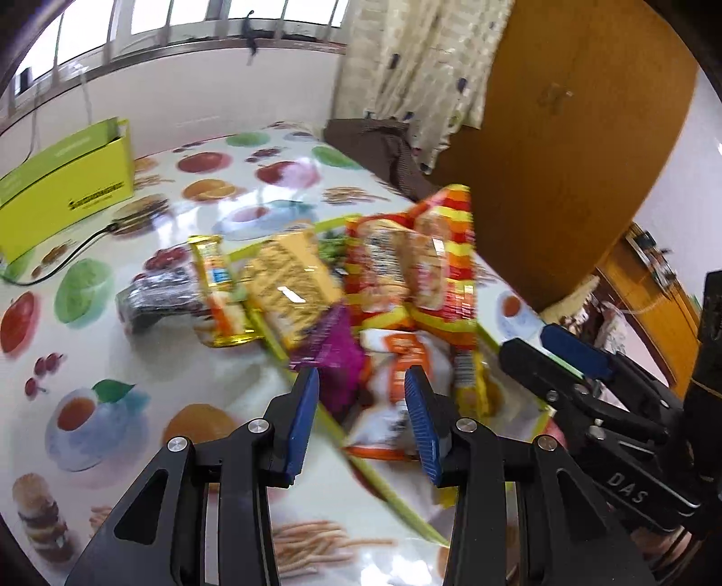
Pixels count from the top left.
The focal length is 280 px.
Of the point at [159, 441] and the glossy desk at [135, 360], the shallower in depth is the point at [159, 441].
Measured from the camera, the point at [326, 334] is 0.168 metres away.
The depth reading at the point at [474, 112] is 0.719 metres.
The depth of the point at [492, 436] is 0.068 metres.
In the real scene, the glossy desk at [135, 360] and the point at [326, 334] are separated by 0.157 metres, point to point.
